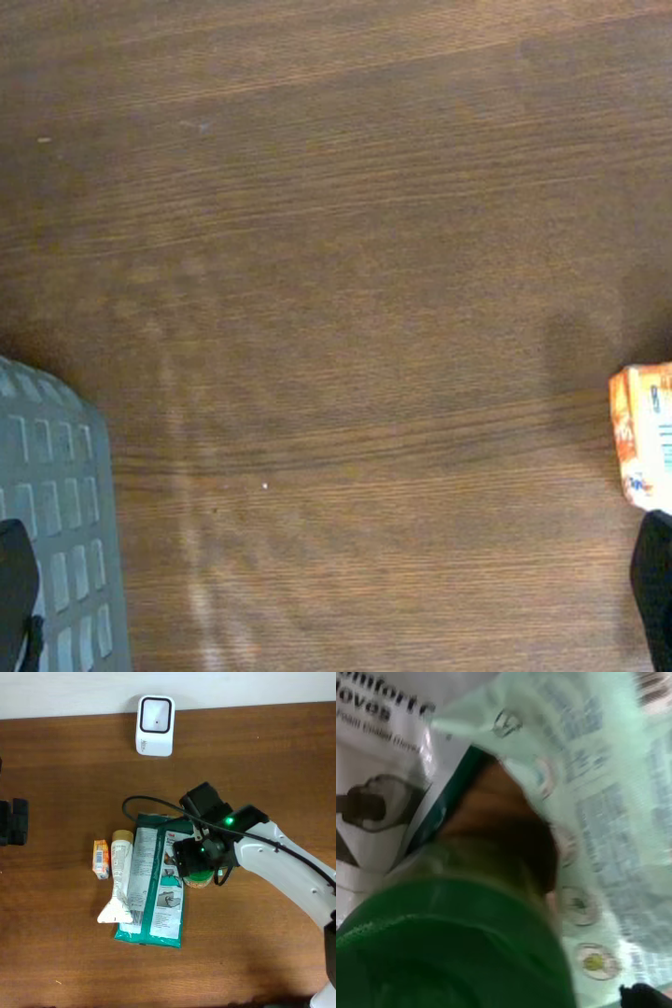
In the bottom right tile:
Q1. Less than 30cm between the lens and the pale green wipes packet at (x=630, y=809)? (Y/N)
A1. Y

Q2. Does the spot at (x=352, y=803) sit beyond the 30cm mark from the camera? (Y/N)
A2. N

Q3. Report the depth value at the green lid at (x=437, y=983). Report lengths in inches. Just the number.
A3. 3.1

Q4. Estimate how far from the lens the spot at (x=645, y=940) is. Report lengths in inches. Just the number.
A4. 4.8

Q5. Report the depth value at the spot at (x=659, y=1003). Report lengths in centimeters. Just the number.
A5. 8.5

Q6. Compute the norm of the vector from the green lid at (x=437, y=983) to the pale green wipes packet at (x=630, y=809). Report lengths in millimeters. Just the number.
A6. 75

